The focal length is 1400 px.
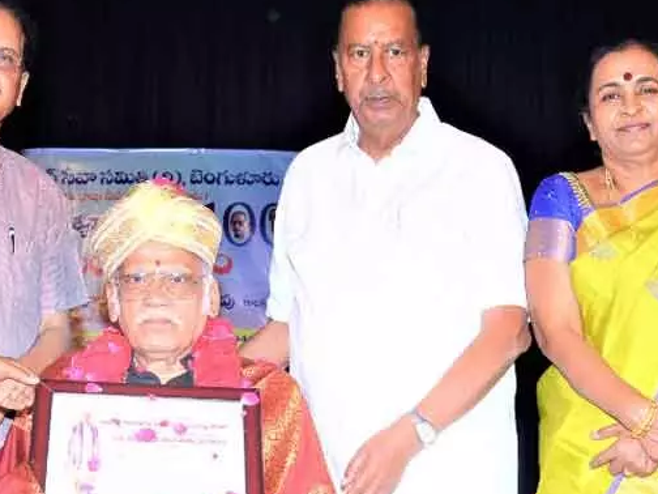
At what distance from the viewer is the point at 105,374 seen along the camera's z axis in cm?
273

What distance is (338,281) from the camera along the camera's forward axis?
325 centimetres

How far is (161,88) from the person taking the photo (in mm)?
6841

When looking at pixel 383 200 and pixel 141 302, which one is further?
pixel 383 200

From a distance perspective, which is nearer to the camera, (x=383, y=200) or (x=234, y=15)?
(x=383, y=200)

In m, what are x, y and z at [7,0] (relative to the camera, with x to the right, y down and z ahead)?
(-0.75, -0.58, 3.26)

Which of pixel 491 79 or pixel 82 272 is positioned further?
pixel 491 79

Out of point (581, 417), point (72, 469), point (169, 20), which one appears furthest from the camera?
point (169, 20)

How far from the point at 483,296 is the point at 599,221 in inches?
12.5

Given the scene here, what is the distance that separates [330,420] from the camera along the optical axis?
321 cm

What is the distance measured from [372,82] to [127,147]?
365 cm

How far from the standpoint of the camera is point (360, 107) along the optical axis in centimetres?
329

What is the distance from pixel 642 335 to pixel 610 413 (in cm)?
19

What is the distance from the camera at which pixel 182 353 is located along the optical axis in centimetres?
276

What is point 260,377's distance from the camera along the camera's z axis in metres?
2.79

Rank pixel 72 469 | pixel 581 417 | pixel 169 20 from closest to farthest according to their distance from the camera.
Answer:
pixel 72 469
pixel 581 417
pixel 169 20

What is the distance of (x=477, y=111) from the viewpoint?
7.12 metres

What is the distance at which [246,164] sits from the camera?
6.61 metres

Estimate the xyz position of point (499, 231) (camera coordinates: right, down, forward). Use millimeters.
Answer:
(390, -35, 3215)

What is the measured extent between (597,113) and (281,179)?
3.49m

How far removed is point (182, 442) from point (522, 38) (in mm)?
4986

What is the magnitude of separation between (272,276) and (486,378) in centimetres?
71

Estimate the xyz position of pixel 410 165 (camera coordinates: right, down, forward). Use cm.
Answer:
(19, -19, 331)
